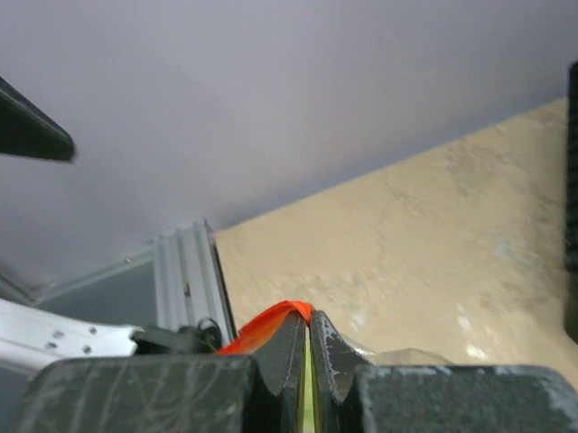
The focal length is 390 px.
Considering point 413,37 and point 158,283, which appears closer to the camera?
point 413,37

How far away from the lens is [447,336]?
435 mm

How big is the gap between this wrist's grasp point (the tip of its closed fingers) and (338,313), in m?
0.36

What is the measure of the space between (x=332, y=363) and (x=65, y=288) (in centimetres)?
66.9

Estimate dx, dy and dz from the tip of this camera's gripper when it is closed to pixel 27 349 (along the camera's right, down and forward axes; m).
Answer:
(-0.227, 0.074, 0.194)

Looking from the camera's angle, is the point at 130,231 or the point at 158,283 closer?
the point at 158,283

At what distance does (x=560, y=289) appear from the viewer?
437mm

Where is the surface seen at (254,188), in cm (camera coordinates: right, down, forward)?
(-5.5, -4.4, 63.8)

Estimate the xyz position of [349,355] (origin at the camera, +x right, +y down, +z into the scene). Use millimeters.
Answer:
(14, 33, 91)

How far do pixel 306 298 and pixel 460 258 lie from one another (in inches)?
8.15

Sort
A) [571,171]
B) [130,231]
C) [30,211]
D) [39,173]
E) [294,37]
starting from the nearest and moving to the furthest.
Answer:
1. [571,171]
2. [294,37]
3. [39,173]
4. [30,211]
5. [130,231]

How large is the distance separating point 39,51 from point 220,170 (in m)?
0.26

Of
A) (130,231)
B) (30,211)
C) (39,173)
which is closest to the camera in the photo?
(39,173)

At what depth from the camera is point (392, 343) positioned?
0.45 meters

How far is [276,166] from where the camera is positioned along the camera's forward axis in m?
0.62

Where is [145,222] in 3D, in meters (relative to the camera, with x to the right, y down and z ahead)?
(-0.223, 0.009, 0.626)

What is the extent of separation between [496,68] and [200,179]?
0.50m

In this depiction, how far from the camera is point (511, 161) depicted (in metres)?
0.58

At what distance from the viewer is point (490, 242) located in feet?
1.65

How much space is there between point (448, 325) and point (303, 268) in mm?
202

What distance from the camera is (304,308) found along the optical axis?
136mm

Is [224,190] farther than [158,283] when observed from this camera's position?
Yes

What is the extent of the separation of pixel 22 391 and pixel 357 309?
0.44 metres

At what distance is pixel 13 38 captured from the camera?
0.42m

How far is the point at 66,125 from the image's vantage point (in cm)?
49.6

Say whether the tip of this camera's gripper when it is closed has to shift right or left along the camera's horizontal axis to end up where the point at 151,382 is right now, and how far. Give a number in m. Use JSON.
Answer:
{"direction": "left", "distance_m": 0.018}

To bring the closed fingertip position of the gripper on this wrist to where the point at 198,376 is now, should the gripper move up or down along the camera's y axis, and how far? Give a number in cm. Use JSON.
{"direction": "up", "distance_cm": 2.5}
